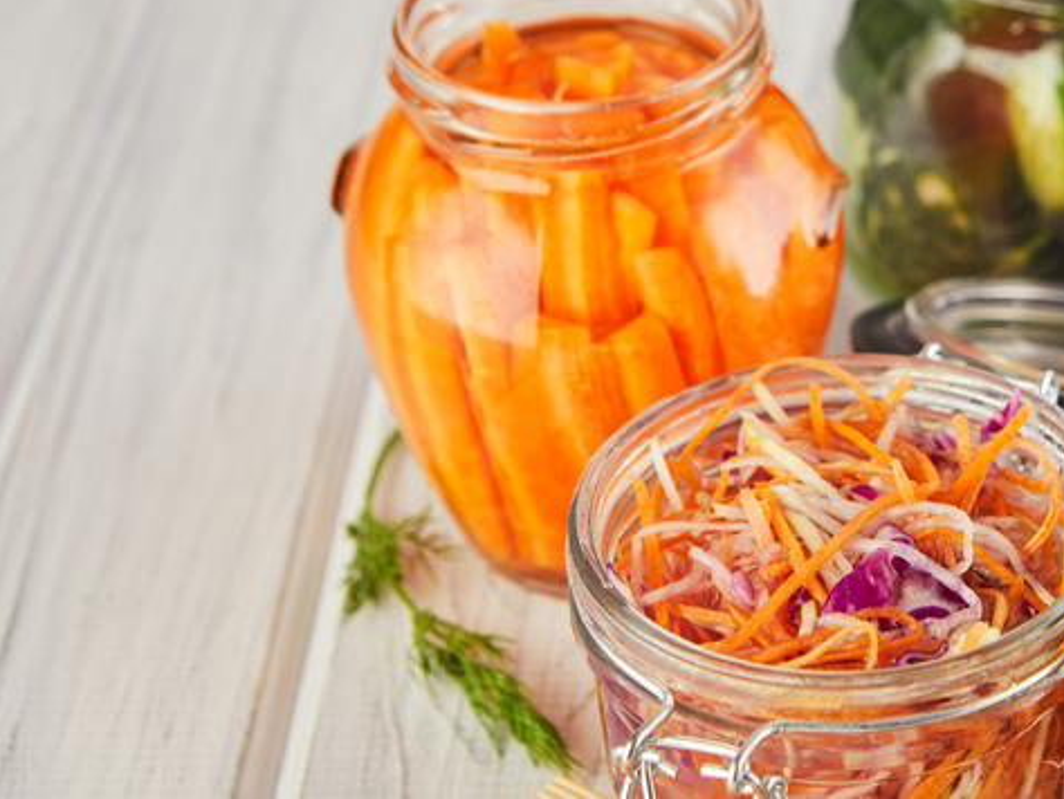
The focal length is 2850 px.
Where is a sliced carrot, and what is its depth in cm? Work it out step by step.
Pixel: (445, 405)
Edges: (400, 241), (499, 562)
Span in the image = √((499 - 400)² + (562 - 241)²) = 336 px
Actual span ≈ 6.6 cm
Depth = focal length · actual span / span in the image = 2850 · 6.6 / 336 = 56.0 cm
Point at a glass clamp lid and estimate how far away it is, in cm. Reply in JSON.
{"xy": [1042, 344], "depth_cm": 62.7}
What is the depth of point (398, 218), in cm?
55.5
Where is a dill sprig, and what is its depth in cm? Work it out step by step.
Pixel: (441, 634)
Edges: (360, 512), (557, 768)
Span in the image = √((557 - 360)² + (768 - 512)²) = 323 px
Actual span ≈ 6.5 cm
Depth = focal length · actual span / span in the image = 2850 · 6.5 / 323 = 57.4 cm
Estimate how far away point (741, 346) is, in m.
0.564
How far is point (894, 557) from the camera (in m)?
0.482
